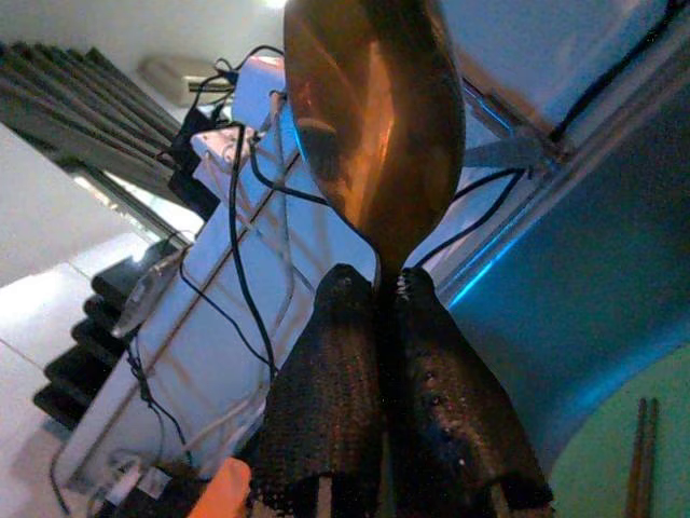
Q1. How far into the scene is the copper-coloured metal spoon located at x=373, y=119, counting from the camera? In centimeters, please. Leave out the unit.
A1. 9.8

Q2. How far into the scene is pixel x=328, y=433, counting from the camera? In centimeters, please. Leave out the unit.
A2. 5.7

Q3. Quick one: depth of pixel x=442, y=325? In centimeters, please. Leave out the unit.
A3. 7.6

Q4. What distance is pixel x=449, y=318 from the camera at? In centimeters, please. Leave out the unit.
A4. 8.0

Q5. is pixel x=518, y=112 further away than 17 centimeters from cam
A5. Yes.

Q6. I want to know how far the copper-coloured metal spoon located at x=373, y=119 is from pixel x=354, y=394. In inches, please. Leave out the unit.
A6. 2.5

